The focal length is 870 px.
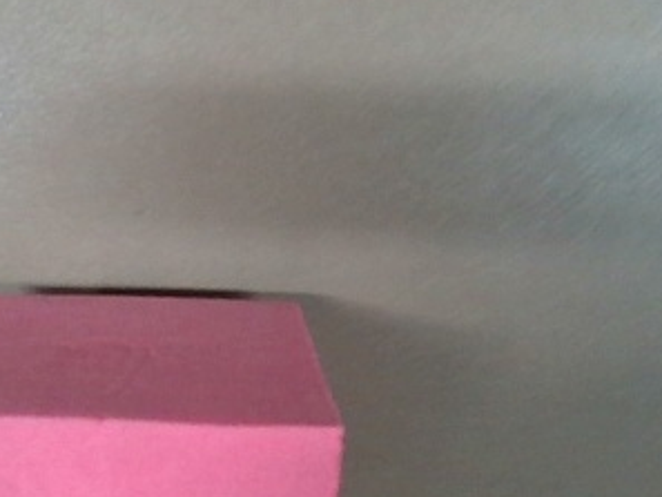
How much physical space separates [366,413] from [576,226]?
0.058 meters

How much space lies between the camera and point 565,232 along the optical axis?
18.8 centimetres

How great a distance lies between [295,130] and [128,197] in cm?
3.7

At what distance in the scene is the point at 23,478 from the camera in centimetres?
10.6

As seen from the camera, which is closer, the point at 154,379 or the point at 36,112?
the point at 154,379

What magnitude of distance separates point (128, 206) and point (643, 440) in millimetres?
121

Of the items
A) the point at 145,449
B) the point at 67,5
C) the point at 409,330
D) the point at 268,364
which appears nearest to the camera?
the point at 145,449

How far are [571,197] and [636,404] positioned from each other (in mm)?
47

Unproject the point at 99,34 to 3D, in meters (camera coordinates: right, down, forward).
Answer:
(-0.046, -0.043, 0.167)

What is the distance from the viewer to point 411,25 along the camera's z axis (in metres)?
0.176

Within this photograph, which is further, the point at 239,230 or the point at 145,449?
the point at 239,230

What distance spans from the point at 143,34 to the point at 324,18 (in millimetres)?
36

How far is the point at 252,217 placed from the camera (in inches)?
7.00

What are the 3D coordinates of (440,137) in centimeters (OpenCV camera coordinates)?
(2.1, -2.3, 18.1)

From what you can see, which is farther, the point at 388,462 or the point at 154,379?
the point at 388,462

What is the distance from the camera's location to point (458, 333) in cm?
18.8

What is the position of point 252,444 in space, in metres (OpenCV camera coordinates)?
(-0.010, 0.025, 0.109)

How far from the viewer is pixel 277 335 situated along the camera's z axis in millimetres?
149

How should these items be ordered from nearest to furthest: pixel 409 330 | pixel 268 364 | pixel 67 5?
pixel 268 364, pixel 67 5, pixel 409 330

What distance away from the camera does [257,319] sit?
0.516ft

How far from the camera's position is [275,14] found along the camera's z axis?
17.2 cm

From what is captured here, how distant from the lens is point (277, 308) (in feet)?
0.544

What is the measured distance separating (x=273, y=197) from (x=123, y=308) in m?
0.041
